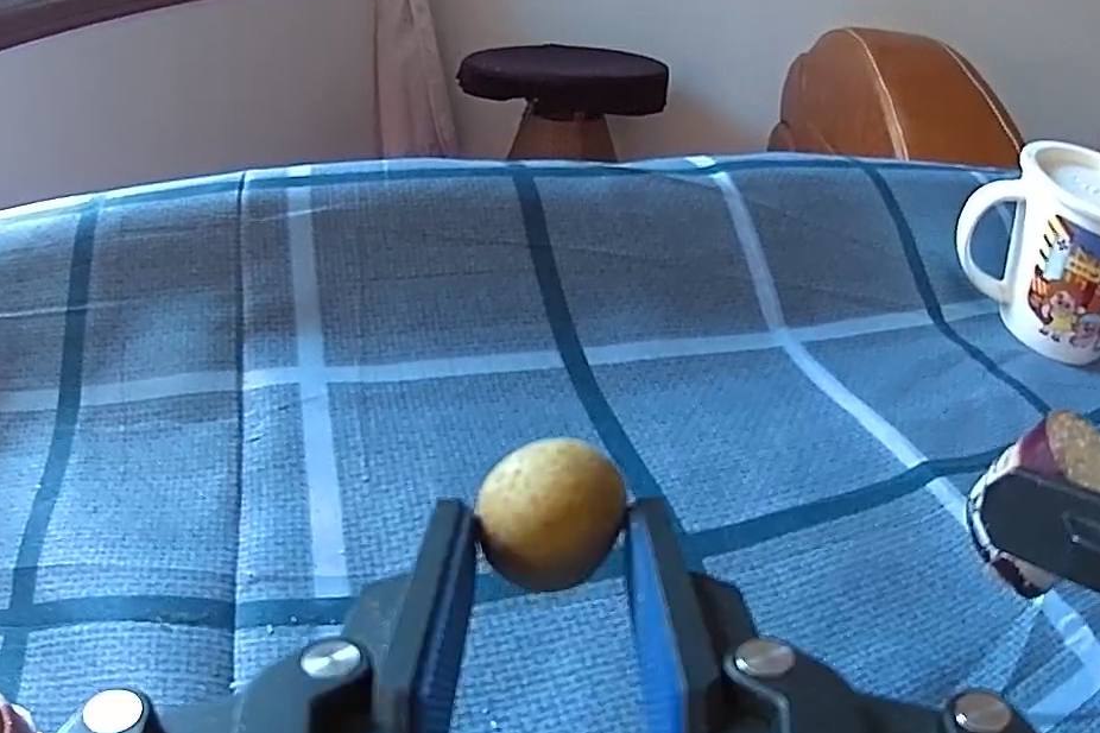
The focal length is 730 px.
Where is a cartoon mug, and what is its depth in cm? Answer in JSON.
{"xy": [1093, 225], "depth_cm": 27.7}
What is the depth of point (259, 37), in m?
1.62
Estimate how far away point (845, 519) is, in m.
0.23
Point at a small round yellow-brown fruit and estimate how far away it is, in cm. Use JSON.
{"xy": [552, 509], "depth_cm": 11.3}
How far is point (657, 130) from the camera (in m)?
2.39
